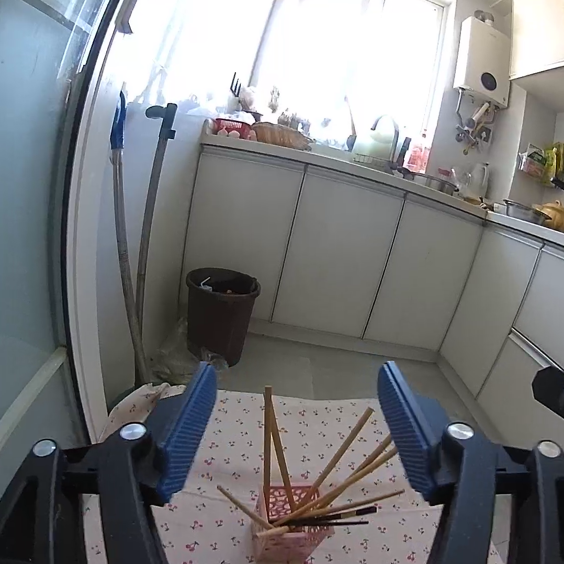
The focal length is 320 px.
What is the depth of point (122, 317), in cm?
72.3
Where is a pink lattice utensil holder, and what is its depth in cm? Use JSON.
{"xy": [297, 545], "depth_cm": 27.8}
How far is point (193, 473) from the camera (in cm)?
41.0
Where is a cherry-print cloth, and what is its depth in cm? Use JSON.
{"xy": [387, 556], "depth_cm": 32.2}
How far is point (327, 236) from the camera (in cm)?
122.6
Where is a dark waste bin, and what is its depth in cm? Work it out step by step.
Position in the image: (218, 311)
Endpoints: (188, 307), (248, 322)
Apparent span = sqrt((248 - 188)^2 + (322 - 307)^2) = 62 px
Physical span: about 21.1 cm
Depth = focal length * physical span / apparent span = 320 * 21.1 / 62 = 108.9 cm
